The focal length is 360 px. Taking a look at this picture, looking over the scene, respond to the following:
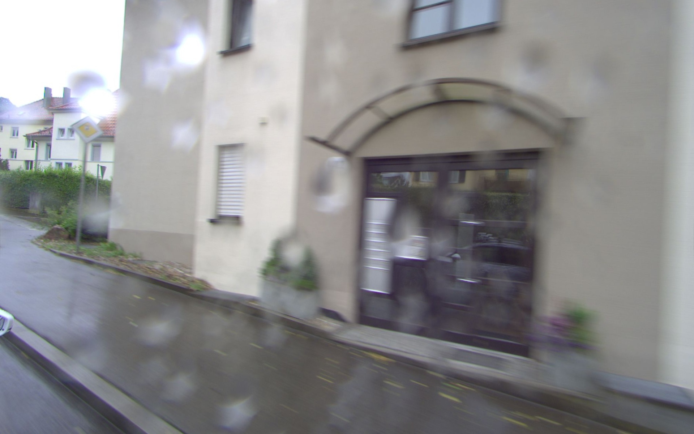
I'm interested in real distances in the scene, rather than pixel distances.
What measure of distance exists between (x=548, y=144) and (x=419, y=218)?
10.3 feet

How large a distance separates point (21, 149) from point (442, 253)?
6009 cm

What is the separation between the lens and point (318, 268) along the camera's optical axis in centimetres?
489

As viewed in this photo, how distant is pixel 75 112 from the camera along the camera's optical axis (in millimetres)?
28558

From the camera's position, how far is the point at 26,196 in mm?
19293

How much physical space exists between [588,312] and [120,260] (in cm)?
795

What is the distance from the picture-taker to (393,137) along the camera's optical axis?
452 centimetres

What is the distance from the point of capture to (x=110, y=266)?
21.2 feet

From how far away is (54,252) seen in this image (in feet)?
24.8

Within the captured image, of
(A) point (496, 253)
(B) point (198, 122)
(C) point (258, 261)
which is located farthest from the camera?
(A) point (496, 253)

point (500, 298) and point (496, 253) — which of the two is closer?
point (500, 298)

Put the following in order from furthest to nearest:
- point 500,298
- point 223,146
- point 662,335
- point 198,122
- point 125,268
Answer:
1. point 500,298
2. point 198,122
3. point 125,268
4. point 223,146
5. point 662,335

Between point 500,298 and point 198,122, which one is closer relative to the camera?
point 198,122

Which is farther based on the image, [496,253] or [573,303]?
[496,253]

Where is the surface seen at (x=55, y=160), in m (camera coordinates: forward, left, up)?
(29.00, 23.83, 5.17)

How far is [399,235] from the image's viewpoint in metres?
4.54

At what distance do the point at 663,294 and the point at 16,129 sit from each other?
6363cm

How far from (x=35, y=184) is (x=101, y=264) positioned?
703 inches

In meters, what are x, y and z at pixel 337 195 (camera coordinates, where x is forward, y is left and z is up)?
(4.88, 0.16, 0.42)

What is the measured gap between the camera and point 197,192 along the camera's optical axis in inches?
273

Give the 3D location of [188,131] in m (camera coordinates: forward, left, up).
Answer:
(7.15, 3.20, 1.84)

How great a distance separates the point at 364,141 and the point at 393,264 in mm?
1581

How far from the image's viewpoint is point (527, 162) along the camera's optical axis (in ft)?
12.8
